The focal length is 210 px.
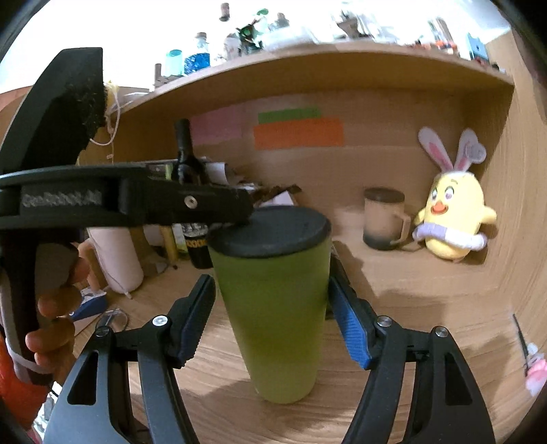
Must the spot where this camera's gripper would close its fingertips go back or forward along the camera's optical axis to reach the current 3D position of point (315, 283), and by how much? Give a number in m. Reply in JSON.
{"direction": "back", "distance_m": 0.033}

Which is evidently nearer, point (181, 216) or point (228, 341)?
point (181, 216)

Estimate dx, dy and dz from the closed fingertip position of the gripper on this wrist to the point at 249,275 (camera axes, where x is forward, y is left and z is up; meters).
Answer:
(-0.042, 0.009, 0.016)

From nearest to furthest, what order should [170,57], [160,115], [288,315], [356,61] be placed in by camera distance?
[288,315] → [356,61] → [170,57] → [160,115]

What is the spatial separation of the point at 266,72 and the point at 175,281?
40.6 cm

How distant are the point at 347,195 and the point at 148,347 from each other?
18.90 inches

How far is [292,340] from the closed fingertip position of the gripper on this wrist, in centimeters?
3.8

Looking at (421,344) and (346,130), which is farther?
(346,130)

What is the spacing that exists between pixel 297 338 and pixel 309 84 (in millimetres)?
418

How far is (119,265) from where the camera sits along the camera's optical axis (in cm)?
31.3

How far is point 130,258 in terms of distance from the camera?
336 mm

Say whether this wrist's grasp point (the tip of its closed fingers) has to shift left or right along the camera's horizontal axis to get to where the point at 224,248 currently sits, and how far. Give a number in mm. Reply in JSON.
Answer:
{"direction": "left", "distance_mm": 20}

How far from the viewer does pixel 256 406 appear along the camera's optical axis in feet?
0.50

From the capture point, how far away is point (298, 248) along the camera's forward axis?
0.276ft

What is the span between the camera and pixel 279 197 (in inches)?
17.43

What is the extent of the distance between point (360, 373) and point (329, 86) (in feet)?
1.58

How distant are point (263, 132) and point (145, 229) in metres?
0.37

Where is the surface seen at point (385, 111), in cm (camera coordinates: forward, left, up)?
(36.1, -25.6, 25.3)

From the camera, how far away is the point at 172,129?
0.53 meters

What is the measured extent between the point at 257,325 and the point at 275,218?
56 millimetres

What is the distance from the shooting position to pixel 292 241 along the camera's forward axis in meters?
0.09

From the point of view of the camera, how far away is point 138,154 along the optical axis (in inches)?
16.83

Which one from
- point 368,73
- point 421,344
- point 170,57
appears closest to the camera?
point 421,344

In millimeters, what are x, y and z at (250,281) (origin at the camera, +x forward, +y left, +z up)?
(88, 8, -23)

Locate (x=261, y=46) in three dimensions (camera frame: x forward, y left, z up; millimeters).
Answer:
(282, 14, 329)

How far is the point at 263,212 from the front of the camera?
0.12 m

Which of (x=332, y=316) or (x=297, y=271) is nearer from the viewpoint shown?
(x=297, y=271)
